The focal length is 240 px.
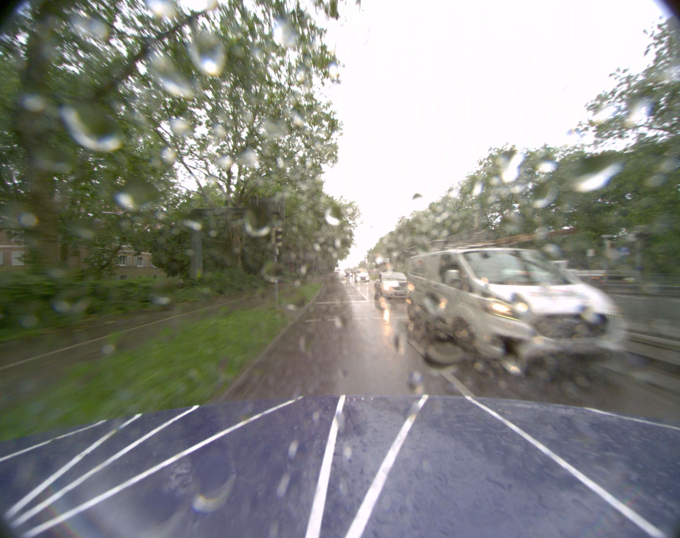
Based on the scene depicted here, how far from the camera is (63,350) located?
4.82m

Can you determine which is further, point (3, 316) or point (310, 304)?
point (310, 304)

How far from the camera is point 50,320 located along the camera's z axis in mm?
5785

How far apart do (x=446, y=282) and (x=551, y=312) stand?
4.83ft

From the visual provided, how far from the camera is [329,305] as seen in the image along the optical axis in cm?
1150

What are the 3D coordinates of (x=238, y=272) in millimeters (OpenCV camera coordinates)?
(-6566, 207, 15994)

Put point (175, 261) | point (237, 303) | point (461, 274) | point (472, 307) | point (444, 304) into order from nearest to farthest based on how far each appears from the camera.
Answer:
point (472, 307)
point (461, 274)
point (444, 304)
point (237, 303)
point (175, 261)

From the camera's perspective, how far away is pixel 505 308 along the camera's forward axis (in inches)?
130

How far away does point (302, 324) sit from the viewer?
25.8ft

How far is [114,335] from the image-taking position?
5.94 meters

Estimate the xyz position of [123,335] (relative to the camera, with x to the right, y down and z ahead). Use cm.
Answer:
(-530, 163, 605)

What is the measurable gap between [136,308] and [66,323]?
199cm

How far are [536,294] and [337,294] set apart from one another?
1341 cm

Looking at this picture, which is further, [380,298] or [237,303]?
[380,298]

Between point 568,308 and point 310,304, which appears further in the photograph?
point 310,304

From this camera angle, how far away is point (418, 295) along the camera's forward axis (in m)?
6.10

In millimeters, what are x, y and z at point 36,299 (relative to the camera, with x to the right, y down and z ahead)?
(-6766, 686, 5546)

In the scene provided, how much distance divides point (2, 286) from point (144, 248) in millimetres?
26609

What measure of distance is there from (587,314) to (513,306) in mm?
855

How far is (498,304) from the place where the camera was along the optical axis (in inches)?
133

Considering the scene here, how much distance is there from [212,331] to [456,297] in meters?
5.23

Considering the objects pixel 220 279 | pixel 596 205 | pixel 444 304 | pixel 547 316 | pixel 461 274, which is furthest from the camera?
pixel 596 205

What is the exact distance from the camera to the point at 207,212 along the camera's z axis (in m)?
12.7
